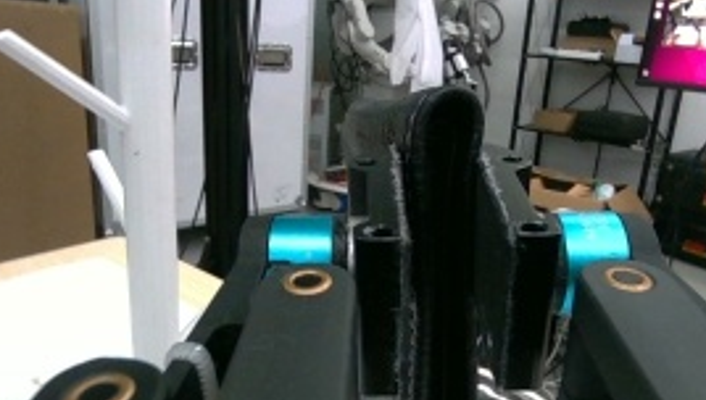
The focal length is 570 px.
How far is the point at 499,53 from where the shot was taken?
9.637 feet

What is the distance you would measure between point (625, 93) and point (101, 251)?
2702 millimetres

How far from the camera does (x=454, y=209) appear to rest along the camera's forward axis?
10.6cm

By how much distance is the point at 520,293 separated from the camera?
8.6cm

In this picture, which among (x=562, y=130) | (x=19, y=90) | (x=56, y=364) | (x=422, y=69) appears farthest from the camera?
(x=562, y=130)

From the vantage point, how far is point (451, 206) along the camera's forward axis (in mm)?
106

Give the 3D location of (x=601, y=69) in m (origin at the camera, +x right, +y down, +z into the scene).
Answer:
(1.213, -0.634, 2.738)

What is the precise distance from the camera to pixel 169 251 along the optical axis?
23.9 centimetres

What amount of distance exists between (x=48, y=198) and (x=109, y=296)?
4.750 feet

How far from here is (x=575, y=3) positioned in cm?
275.2

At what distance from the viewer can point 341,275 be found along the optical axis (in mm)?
76

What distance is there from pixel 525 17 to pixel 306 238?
3019 mm

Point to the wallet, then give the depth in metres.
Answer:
(435, 359), 0.106 metres

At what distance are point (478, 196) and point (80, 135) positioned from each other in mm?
1863

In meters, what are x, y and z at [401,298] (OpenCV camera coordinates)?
(0.008, 0.015, 0.088)

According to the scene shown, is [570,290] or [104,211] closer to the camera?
[570,290]

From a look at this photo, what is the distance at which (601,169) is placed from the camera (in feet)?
9.39

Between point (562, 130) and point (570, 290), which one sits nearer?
point (570, 290)
